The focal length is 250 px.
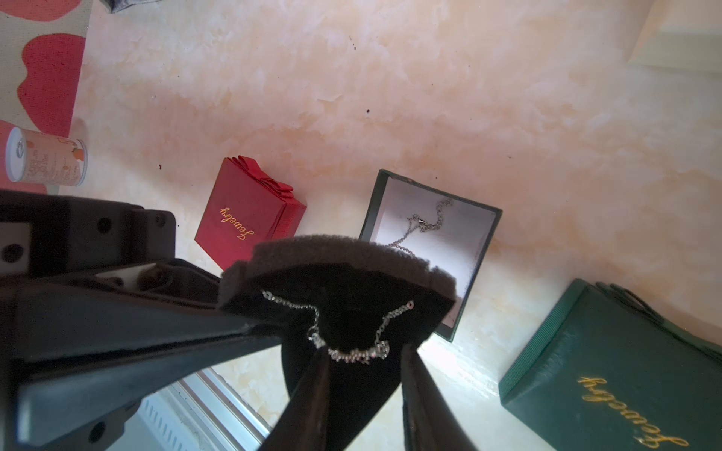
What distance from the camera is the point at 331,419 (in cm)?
8.2

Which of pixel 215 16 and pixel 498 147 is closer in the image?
pixel 498 147

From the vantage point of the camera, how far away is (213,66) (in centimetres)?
29.3

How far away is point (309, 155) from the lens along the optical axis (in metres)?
0.24

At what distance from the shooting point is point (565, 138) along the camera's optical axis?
0.522ft

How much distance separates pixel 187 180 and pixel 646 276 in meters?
0.41

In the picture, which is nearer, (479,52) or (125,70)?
(479,52)

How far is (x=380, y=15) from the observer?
0.21 m

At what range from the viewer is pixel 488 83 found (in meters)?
0.18

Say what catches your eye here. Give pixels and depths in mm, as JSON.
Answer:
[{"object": "open box", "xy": [483, 249], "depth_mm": 174}, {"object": "lid", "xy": [610, 363], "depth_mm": 133}]

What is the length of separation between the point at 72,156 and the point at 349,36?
483 millimetres

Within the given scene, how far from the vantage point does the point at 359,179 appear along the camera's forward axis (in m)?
0.21

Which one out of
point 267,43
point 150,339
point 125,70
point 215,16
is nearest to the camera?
point 150,339

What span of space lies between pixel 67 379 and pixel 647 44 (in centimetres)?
28.5

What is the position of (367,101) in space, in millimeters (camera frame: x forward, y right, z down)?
(214, 5, -92)

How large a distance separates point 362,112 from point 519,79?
0.376ft

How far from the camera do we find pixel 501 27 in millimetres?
175

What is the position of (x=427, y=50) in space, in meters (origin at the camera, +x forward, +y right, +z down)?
(0.195, 0.051, -0.121)
